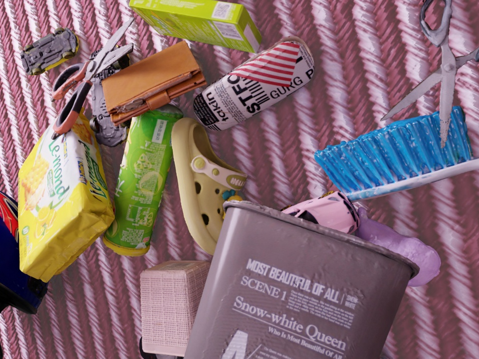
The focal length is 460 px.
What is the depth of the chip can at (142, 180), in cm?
65.7
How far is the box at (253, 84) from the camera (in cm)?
58.9
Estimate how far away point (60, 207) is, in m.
0.65
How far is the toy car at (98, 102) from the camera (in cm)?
68.4
